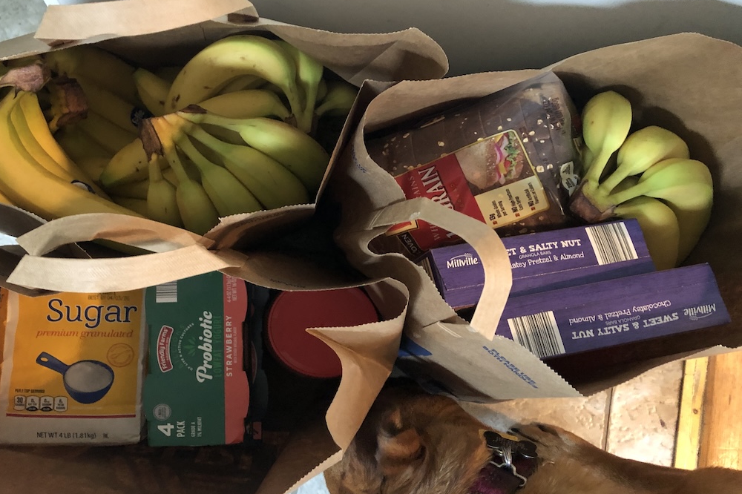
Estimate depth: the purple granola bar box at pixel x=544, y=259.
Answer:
55.9 cm
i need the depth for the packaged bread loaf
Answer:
58.6 cm
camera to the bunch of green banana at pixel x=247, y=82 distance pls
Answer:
62.7 cm
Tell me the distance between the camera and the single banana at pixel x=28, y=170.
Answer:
57.3 cm
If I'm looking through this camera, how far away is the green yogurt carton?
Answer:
63.6 cm
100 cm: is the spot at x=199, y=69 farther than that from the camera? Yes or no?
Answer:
no
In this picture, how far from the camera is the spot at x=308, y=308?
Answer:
66.7 cm
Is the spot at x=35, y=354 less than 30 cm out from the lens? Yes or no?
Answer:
no
